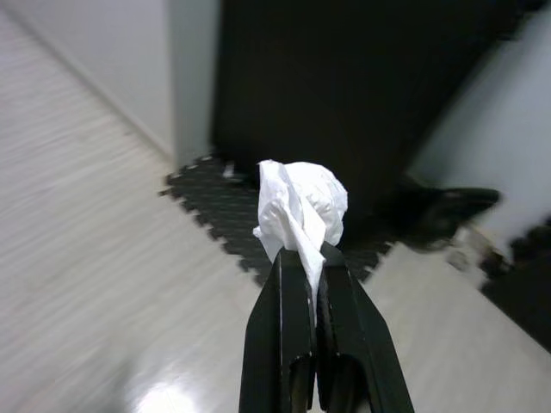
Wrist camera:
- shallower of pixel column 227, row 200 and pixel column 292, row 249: pixel column 292, row 249
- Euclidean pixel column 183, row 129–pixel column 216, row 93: 12.7cm
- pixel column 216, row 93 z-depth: 90.5cm
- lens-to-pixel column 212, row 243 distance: 93.7cm
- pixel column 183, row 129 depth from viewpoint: 92.6cm
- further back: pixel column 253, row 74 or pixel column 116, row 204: pixel column 116, row 204
